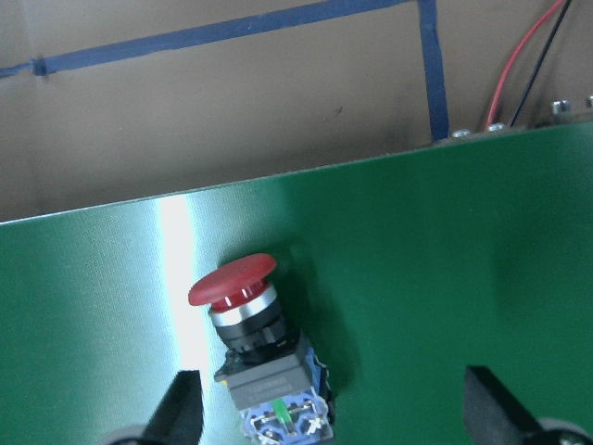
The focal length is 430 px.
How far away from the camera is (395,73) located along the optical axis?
0.811 ft

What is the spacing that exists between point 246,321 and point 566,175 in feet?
0.473

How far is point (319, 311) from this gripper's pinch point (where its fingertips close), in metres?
0.041

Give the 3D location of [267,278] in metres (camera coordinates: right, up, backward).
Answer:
(-0.014, -0.026, -0.198)

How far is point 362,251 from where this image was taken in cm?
19.1

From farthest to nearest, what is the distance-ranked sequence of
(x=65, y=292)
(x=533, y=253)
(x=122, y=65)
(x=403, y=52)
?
(x=122, y=65) → (x=403, y=52) → (x=65, y=292) → (x=533, y=253)

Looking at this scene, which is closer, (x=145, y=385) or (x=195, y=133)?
(x=145, y=385)

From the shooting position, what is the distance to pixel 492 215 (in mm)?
182

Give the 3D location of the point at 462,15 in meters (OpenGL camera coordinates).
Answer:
(0.091, 0.115, -0.239)

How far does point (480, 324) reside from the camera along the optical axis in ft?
0.621

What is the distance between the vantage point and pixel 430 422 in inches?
7.73

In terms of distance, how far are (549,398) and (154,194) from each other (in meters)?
0.238

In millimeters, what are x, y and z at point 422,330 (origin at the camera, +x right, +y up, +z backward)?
(56, -48, -193)

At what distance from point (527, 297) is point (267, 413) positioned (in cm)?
12.1

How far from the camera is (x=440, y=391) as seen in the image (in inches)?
7.67

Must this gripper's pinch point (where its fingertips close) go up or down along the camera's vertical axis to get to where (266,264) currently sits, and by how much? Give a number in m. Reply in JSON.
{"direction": "up", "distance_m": 0.040}

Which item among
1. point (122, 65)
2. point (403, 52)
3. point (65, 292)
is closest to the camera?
point (65, 292)

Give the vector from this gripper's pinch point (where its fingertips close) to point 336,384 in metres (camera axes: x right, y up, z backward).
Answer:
(0.006, -0.018, -0.041)

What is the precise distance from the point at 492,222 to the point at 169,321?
0.154m

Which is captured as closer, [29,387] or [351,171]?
[351,171]

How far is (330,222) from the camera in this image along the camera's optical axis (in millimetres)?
191

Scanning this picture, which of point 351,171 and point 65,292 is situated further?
point 65,292

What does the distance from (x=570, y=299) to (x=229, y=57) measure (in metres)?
0.218

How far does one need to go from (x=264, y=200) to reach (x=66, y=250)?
3.96 inches

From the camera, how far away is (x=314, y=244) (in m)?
0.193

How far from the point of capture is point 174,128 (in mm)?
266

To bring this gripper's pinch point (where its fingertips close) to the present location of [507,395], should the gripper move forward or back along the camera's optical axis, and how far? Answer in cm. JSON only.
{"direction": "back", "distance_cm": 3.7}
